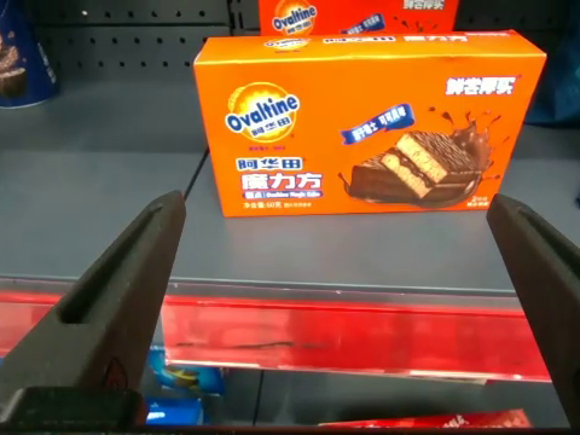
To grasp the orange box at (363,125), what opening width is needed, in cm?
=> 11.7 cm
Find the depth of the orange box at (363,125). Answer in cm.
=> 24.7 cm
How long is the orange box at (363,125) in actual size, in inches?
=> 7.8 in
